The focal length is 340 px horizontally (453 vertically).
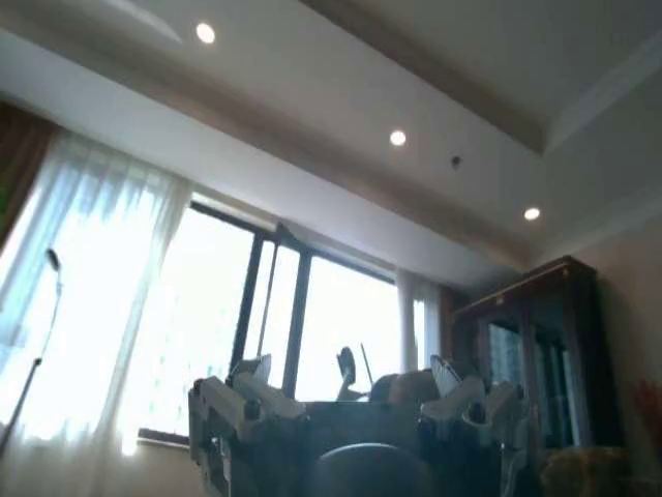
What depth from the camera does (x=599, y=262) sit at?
3047 millimetres

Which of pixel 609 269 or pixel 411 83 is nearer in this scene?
pixel 411 83

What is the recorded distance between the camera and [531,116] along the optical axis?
8.584 feet

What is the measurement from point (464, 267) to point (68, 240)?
154.68 inches

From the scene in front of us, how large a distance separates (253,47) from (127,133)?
145.3cm

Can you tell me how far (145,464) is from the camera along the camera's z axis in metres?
2.721

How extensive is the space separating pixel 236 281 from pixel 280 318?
57.3cm

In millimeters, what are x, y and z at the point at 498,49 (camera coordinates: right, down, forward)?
(1056, -988, 2174)

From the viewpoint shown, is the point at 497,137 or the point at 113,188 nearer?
the point at 497,137

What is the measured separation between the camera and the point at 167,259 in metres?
3.289

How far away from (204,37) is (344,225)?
185.7 cm

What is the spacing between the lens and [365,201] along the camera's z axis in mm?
3170

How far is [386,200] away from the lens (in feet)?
10.637

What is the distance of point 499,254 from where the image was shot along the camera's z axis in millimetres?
3714

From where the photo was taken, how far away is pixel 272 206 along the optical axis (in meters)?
3.535

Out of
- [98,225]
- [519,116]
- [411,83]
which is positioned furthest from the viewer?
[98,225]

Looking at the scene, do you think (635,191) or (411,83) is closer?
(411,83)

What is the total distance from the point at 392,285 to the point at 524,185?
191.0cm

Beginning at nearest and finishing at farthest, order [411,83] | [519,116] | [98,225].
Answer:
[411,83]
[519,116]
[98,225]

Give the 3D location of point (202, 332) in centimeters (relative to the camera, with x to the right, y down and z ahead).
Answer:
(-133.5, 60.5, 336.0)

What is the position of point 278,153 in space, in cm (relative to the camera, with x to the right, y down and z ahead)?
(-48.3, -62.8, 286.3)

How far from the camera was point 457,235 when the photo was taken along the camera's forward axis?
352.3 centimetres

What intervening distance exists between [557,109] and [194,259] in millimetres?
3404
